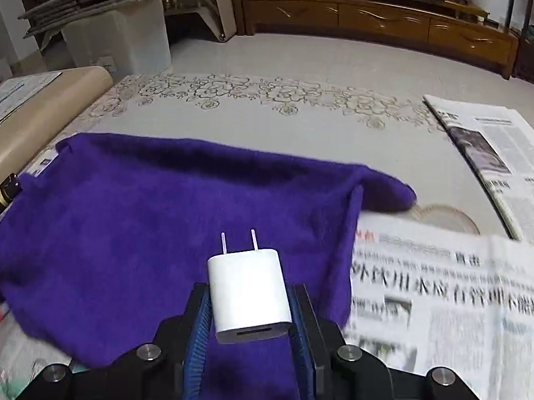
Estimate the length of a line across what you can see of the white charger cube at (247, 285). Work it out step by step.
Physical size ≈ 2.5 cm
Edges: (210, 292), (284, 280)
Apparent size = √((284 − 210)² + (292 − 280)²) = 75 px
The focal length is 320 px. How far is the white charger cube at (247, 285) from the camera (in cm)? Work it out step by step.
Distance from the camera = focal length × physical size / apparent size = 320 × 2.5 / 75 = 10.7 cm
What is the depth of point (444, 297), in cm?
20.3
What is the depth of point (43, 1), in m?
2.601
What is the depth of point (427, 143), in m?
0.326
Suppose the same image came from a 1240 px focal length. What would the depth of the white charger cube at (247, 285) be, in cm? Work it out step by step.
Distance from the camera = focal length × physical size / apparent size = 1240 × 2.5 / 75 = 41.3 cm
